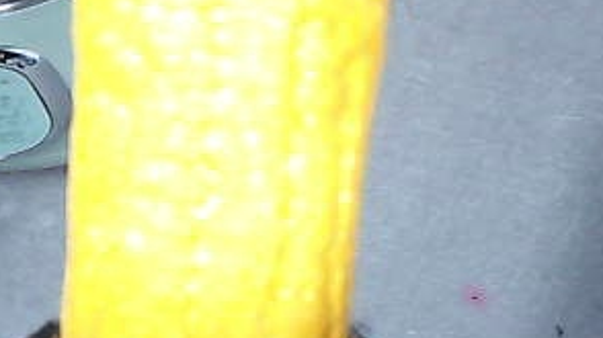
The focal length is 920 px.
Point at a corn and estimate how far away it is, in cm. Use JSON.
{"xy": [222, 132], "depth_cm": 9.8}
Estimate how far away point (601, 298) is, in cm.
40.9
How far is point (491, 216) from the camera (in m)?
0.433
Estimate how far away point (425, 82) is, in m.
0.472
